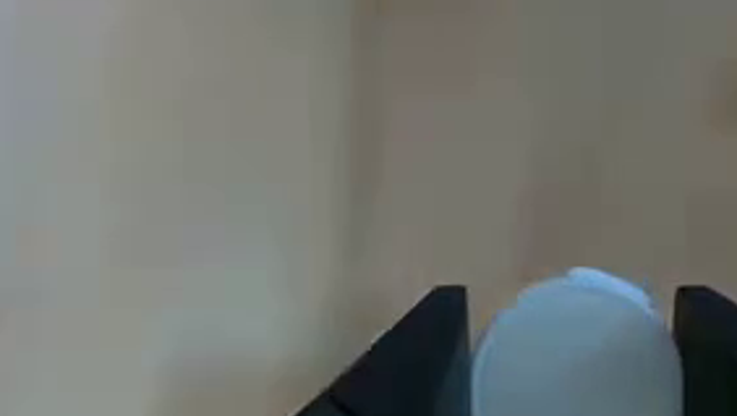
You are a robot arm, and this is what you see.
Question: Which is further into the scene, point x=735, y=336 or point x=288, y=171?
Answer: point x=288, y=171

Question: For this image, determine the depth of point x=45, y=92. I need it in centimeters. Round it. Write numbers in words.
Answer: twenty centimetres

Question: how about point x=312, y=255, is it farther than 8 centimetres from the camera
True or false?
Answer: true

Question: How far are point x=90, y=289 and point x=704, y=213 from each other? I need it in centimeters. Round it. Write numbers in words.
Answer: fourteen centimetres

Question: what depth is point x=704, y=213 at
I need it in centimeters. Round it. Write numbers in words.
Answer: nineteen centimetres

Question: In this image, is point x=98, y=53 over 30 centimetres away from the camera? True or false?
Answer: false

